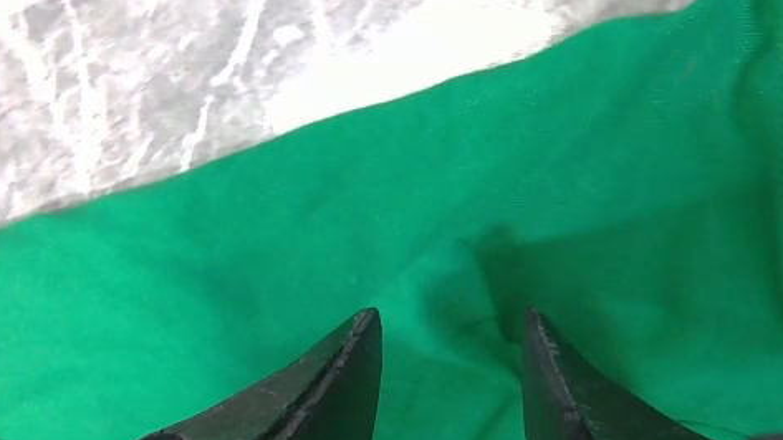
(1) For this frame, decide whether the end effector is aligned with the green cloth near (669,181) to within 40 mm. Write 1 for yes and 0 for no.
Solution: 0
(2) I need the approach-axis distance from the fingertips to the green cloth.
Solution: 29 mm
